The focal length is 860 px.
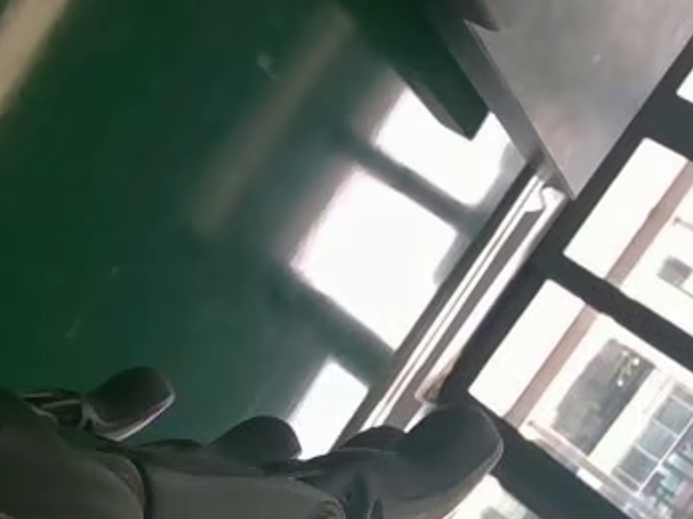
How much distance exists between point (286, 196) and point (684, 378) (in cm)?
196.7

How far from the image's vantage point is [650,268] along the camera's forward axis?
86.62 inches

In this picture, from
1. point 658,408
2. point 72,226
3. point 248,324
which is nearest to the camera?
point 72,226

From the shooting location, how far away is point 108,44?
286 millimetres

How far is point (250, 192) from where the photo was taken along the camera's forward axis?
395 millimetres

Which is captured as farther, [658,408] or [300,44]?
[658,408]

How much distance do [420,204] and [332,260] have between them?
3.10 inches

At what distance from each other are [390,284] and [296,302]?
0.327ft

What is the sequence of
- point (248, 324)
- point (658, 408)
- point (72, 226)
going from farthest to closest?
point (658, 408), point (248, 324), point (72, 226)

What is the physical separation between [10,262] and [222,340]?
0.159 metres

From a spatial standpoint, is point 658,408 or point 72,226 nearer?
point 72,226

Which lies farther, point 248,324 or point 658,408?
point 658,408

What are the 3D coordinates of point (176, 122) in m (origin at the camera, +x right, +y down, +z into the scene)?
(-0.067, -0.054, 0.333)

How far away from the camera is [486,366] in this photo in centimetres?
224.2

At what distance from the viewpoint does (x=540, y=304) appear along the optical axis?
88.12 inches

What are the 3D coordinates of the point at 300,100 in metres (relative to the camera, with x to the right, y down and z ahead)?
(-0.021, -0.072, 0.386)

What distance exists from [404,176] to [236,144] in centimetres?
15.5

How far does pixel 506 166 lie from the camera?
605 mm

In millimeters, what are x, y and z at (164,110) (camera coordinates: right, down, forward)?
(-70, -57, 325)

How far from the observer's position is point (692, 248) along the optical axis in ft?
7.166

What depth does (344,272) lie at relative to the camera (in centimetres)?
50.8

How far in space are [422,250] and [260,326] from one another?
0.499 feet

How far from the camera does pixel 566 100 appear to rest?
514 millimetres
